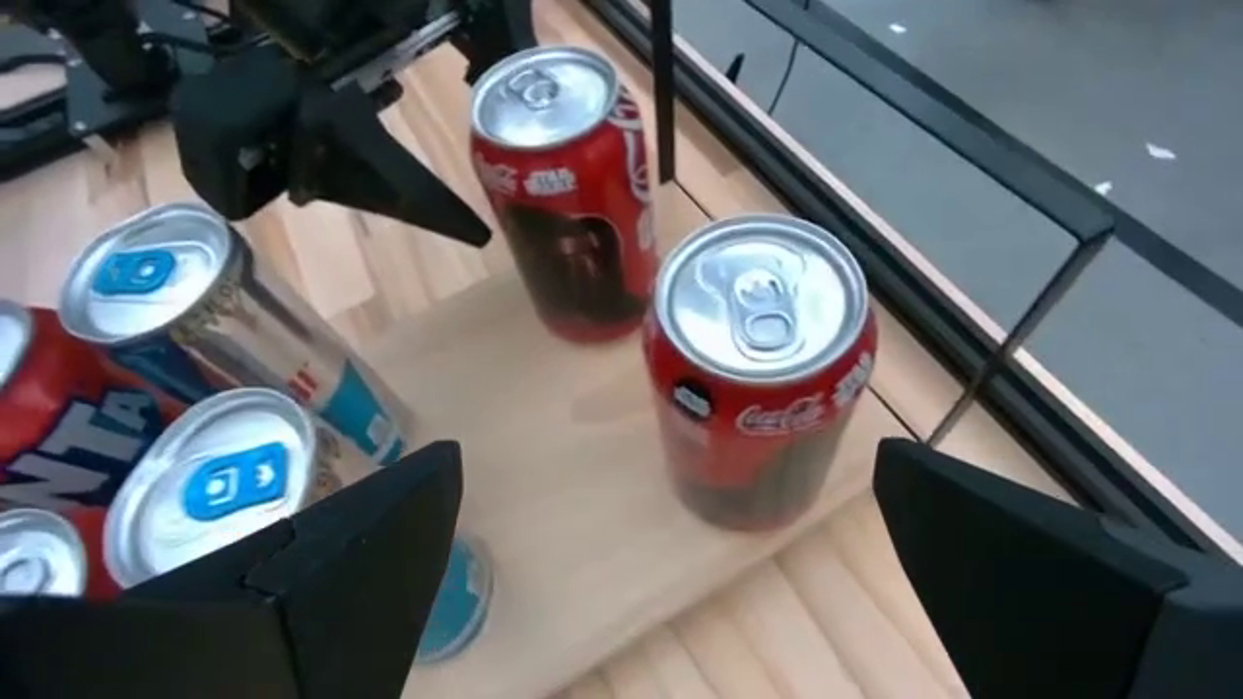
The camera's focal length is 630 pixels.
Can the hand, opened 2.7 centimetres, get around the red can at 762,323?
no
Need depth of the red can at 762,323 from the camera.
The depth is 16.2 centimetres.
